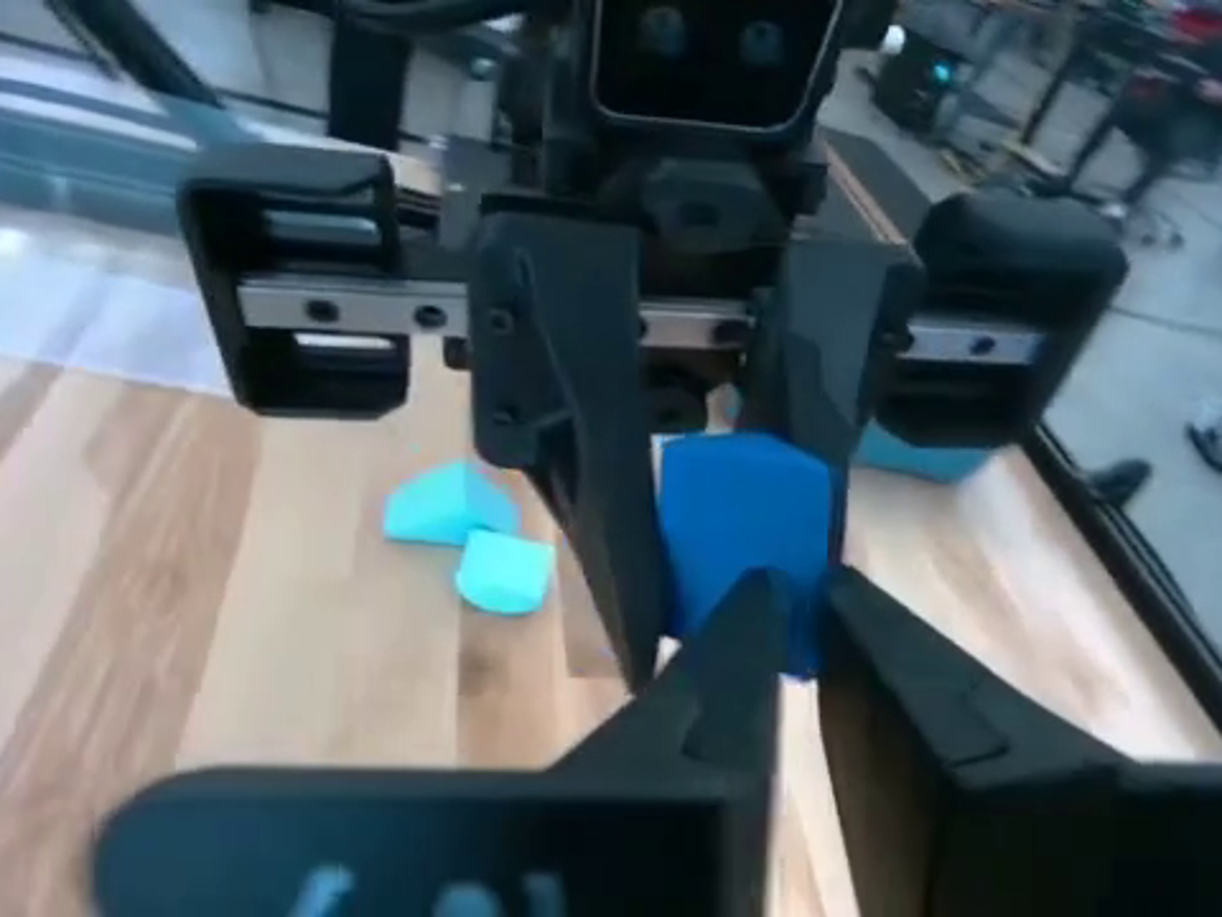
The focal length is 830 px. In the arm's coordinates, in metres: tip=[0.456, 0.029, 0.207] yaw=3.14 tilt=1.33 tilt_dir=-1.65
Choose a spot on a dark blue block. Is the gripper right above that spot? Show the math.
Dark blue block: at (747, 495)
Going straight down, the gripper lands: below the picture
Error right in the picture ~ -0.009 m
Error up in the picture ~ 0.011 m
Picture right, in the arm's axes = (cos(yaw), sin(yaw)) = (cos(3.14), sin(3.14)) = (-1.000, 0.002)
Picture up, in the arm's axes = (-sin(yaw), cos(yaw)) = (-0.002, -1.000)
Move = error right * picture right + error up * picture up = -0.009 * (-1.000, 0.002) + 0.011 * (-0.002, -1.000) = (0.009, -0.011) m
New position = tip + move = (0.456, 0.029) + (0.009, -0.011) = (0.465, 0.018) m
Length of the move = sqrt(0.009**2 + (-0.011)**2) = 0.014 m
Lined up (within 0.02 m)? 0.014 < 0.02, so yes
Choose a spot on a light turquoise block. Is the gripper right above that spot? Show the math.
Light turquoise block: at (505, 571)
Going straight down, the gripper lands: below the picture
Error right in the picture ~ -0.050 m
Error up in the picture ~ 0.180 m
Picture right, in the arm's axes = (cos(yaw), sin(yaw)) = (cos(3.14), sin(3.14)) = (-1.000, 0.002)
Picture up, in the arm's axes = (-sin(yaw), cos(yaw)) = (-0.002, -1.000)
Move = error right * picture right + error up * picture up = -0.050 * (-1.000, 0.002) + 0.180 * (-0.002, -1.000) = (0.050, -0.180) m
New position = tip + move = (0.456, 0.029) + (0.050, -0.180) = (0.506, -0.151) m
Length of the move = sqrt(0.050**2 + (-0.180)**2) = 0.187 m
Lined up (within 0.02 m)? 0.187 >= 0.02, so no
